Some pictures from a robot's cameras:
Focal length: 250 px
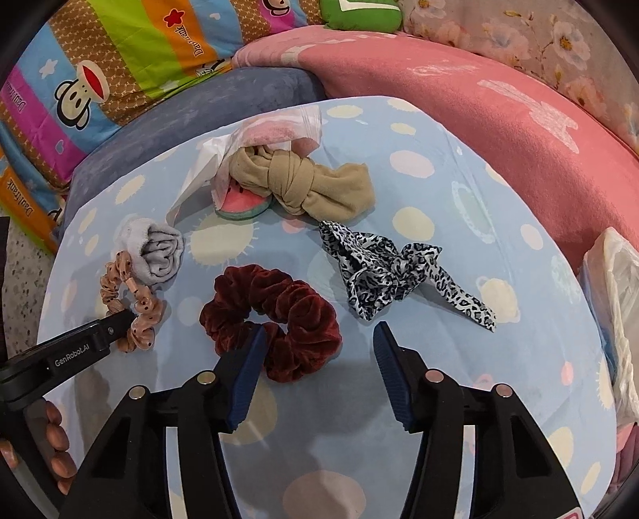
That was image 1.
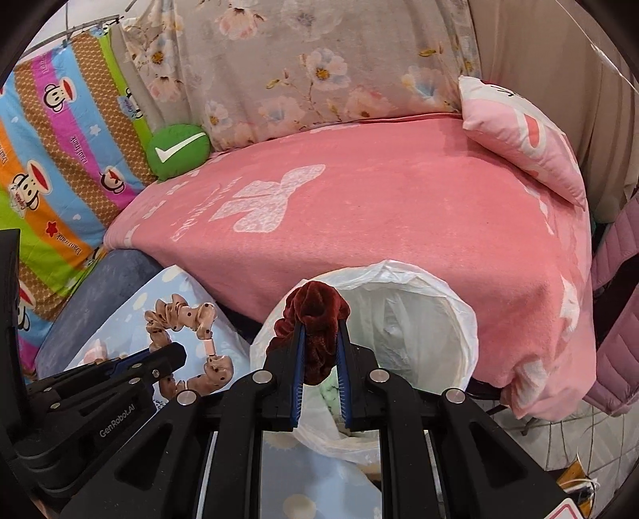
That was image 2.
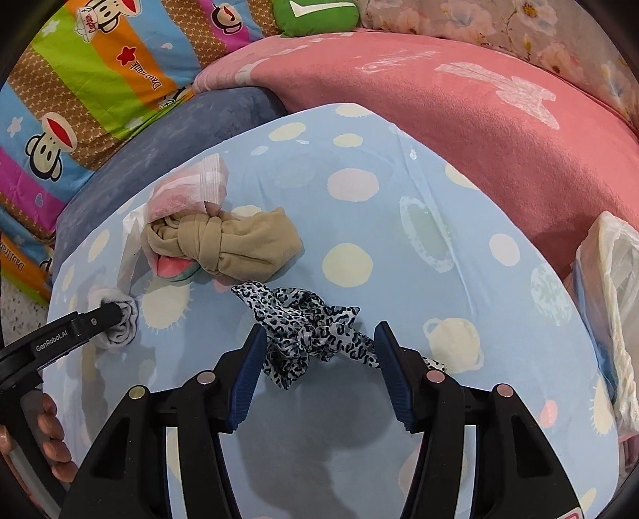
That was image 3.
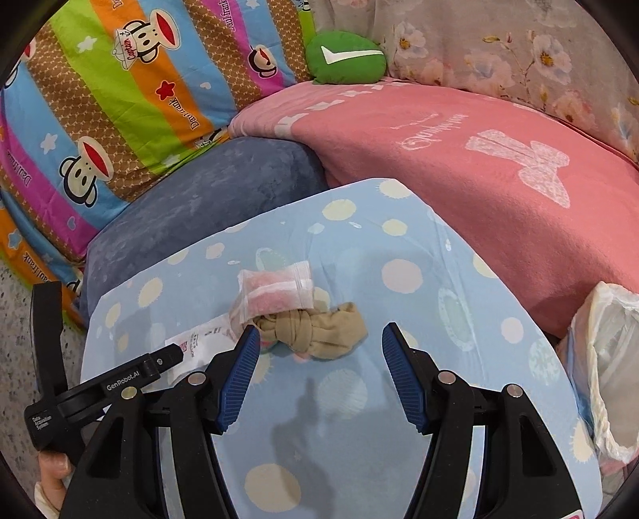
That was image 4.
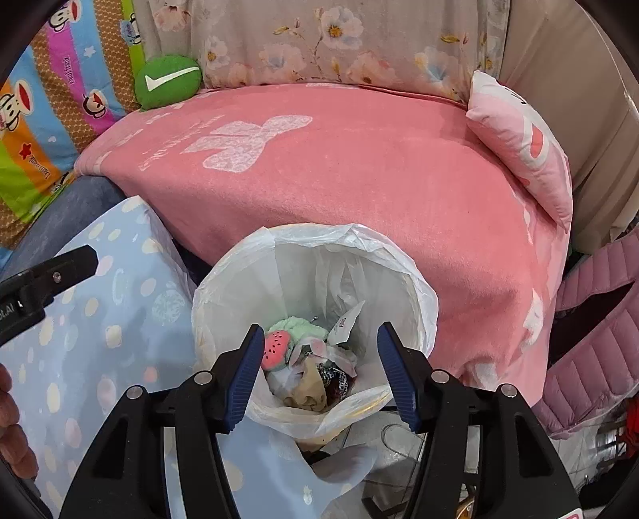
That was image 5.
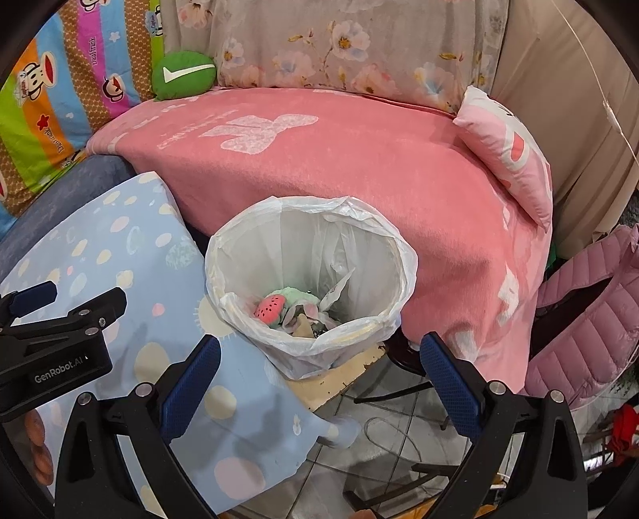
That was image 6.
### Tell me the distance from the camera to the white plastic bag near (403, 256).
about 11.8 inches

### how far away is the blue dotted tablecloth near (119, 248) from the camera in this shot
about 12.2 inches

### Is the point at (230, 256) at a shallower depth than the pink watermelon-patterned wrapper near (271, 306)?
yes

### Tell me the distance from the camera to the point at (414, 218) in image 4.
about 12.7 inches

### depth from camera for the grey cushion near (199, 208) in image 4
about 19.9 inches

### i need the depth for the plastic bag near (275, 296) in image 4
about 7.4 inches

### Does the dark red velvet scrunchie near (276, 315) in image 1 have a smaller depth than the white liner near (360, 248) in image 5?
yes

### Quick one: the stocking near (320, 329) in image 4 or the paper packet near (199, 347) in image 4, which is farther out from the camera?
the paper packet

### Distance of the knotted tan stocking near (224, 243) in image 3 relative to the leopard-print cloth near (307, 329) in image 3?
about 3.0 inches

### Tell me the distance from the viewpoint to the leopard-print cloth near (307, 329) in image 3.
about 4.7 inches

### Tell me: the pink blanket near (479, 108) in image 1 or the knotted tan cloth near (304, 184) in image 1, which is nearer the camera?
the knotted tan cloth

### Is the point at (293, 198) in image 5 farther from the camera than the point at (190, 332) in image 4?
yes

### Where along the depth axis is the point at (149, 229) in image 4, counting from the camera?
about 19.1 inches

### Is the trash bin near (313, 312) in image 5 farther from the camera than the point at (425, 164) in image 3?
yes

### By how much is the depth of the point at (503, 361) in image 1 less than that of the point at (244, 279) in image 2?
14.0 inches

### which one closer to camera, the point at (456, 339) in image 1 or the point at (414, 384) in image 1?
the point at (414, 384) in image 1

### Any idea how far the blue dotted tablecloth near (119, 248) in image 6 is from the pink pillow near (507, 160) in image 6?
about 32.3 inches

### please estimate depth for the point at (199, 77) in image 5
about 32.5 inches

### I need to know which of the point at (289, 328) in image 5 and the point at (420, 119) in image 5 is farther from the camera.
the point at (420, 119) in image 5

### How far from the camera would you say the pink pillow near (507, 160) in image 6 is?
about 16.6 inches

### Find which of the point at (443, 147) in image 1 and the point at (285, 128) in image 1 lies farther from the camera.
the point at (443, 147) in image 1

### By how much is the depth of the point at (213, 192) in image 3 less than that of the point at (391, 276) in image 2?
7.1 inches

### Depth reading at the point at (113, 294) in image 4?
about 14.5 inches

